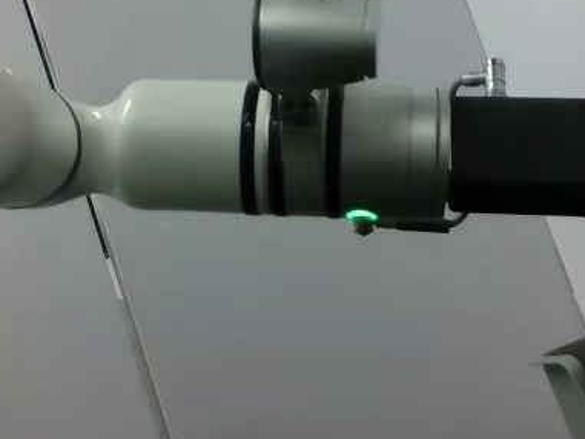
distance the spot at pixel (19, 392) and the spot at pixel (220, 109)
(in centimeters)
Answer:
43.1
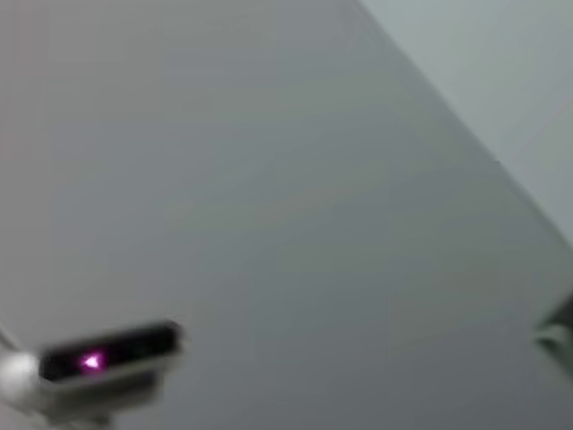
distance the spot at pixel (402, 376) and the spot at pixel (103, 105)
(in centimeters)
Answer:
31.7
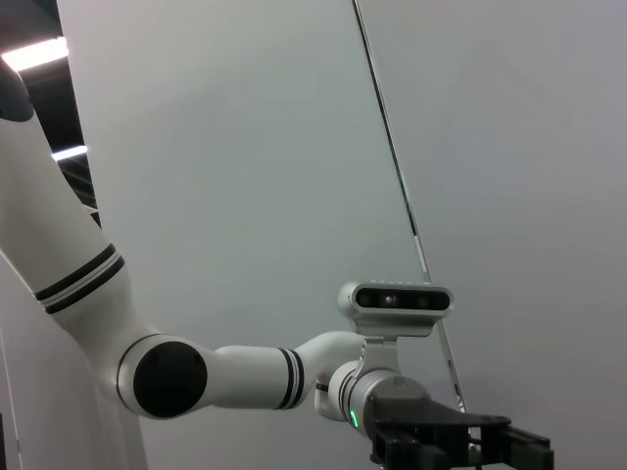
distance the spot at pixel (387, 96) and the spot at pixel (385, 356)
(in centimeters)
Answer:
34.6
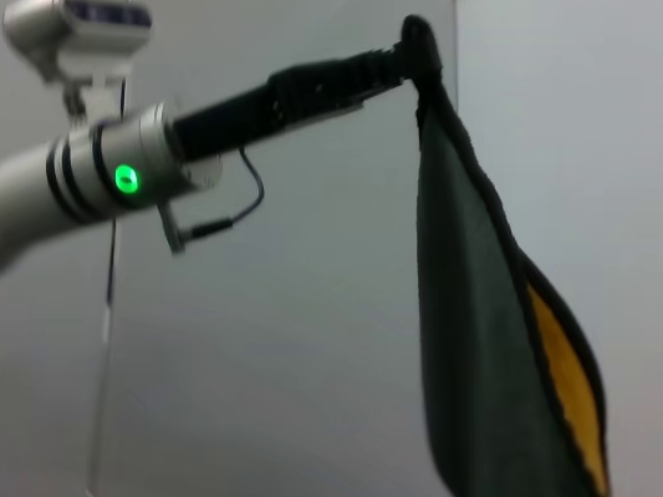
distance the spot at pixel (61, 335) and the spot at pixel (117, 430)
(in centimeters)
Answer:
10.5
